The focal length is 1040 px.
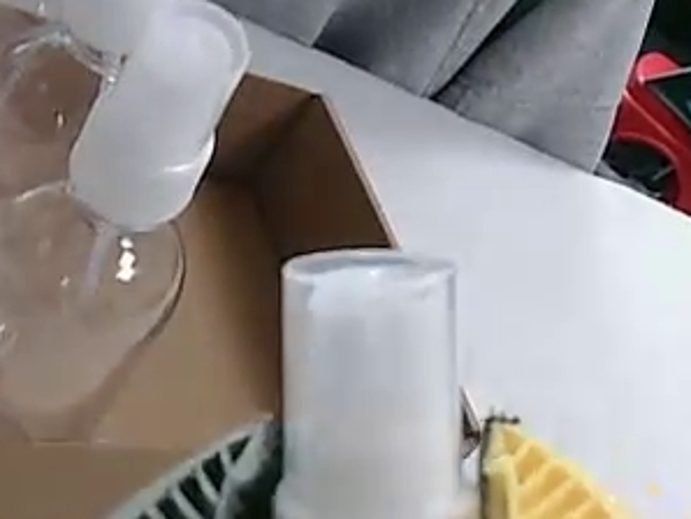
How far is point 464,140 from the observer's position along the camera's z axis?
20.76 inches

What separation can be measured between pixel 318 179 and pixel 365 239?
38mm

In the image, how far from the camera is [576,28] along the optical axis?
1.636 ft

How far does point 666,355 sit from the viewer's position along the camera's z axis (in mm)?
477

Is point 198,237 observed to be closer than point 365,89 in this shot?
Yes

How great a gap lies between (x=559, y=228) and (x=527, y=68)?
8.1cm

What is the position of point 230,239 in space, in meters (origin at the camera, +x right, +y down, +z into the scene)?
(-0.041, -0.007, 0.378)

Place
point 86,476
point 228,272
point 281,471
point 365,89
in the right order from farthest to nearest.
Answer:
point 365,89 > point 228,272 > point 86,476 > point 281,471

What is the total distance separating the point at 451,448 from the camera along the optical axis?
0.115m

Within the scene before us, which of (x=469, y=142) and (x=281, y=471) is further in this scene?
(x=469, y=142)

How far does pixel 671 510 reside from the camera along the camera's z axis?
39.5cm

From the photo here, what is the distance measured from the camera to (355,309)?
111 millimetres

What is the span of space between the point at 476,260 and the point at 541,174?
0.111 meters

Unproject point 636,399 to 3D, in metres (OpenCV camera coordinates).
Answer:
(0.123, 0.059, 0.438)

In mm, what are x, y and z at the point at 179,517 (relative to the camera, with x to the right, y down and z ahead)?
(-16, 26, 106)

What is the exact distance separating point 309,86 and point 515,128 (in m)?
0.119

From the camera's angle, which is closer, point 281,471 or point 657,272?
point 281,471

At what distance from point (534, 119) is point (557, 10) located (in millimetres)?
62

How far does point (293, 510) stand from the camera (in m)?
0.112

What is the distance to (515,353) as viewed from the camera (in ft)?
1.362

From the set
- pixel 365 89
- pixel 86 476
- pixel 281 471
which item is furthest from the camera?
pixel 365 89

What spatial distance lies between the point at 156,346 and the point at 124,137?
15.1cm

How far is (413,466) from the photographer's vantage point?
0.111 meters
